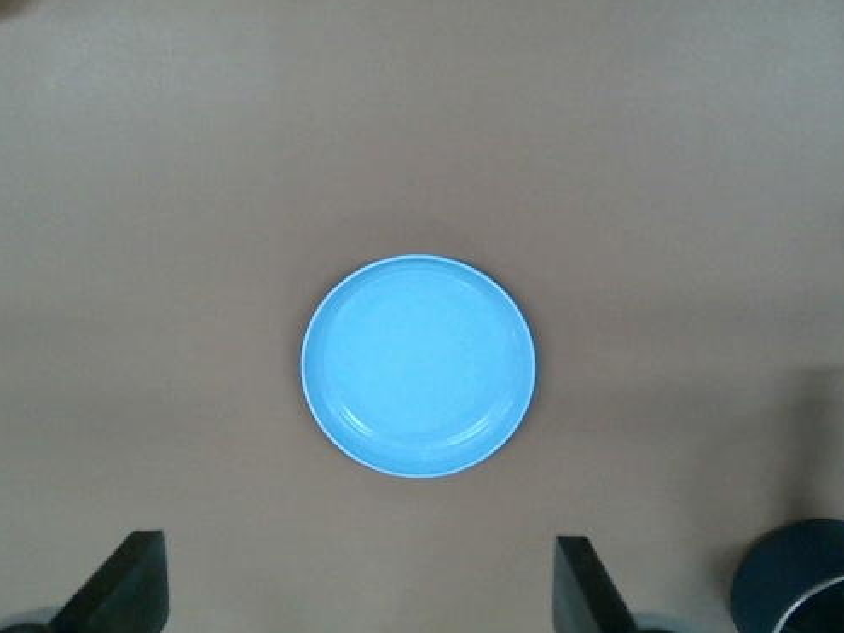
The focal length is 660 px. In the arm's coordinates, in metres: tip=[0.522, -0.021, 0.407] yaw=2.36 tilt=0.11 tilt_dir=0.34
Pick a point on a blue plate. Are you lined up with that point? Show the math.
Blue plate: pixel (418, 365)
Spot straight below the gripper: (415, 279)
Gap right in the picture ≈ 0.002 m
Gap up in the picture ≈ -0.078 m
Picture right, in the arm's axes = (cos(yaw), sin(yaw)) = (cos(2.36), sin(2.36)) = (-0.710, 0.704)
Picture up, in the arm's axes = (-sin(yaw), cos(yaw)) = (-0.704, -0.710)
Move = gap right * picture right + gap up * picture up = 0.002 * (-0.710, 0.704) + (-0.078) * (-0.704, -0.710) = (0.053, 0.057) m
Target = tip + move = (0.522, -0.021) + (0.053, 0.057) = (0.575, 0.036) m
Length of the move = sqrt(0.053^2 + 0.057^2) = 0.078 m
Lined up (within 0.02 m)? 0.078 >= 0.02, so no
